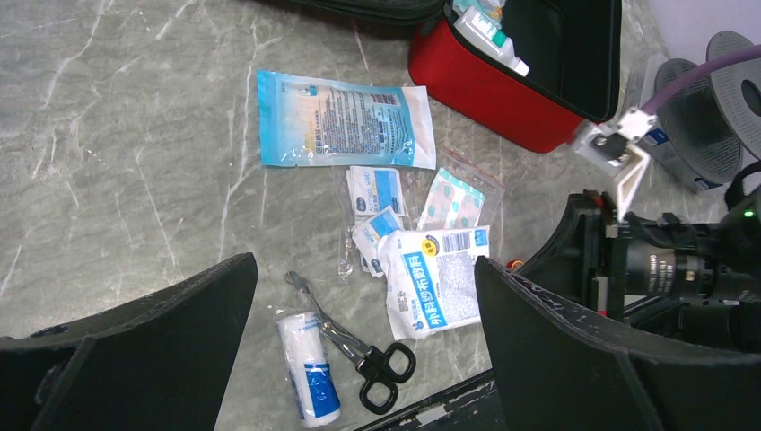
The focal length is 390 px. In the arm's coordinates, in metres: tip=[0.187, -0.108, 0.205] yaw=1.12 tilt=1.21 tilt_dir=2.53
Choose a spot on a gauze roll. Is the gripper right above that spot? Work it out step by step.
Gauze roll: at (308, 372)
Where the gripper would land: (276, 300)
Gap right in the image ≈ 0.023 m
Gap up in the image ≈ -0.054 m
Image right, in the arm's axes = (cos(yaw), sin(yaw)) = (cos(1.12), sin(1.12)) = (0.436, 0.900)
Image up, in the arm's axes = (-sin(yaw), cos(yaw)) = (-0.900, 0.436)
Move = gap right × image right + gap up × image up = 0.023 × (0.436, 0.900) + (-0.054) × (-0.900, 0.436) = (0.059, -0.003) m
Target = tip + move = (0.187, -0.108) + (0.059, -0.003) = (0.246, -0.111) m
Length of the move = √(0.059² + (-0.003)²) = 0.059 m
Lined up (within 0.02 m)? 0.059 ≥ 0.02, so no
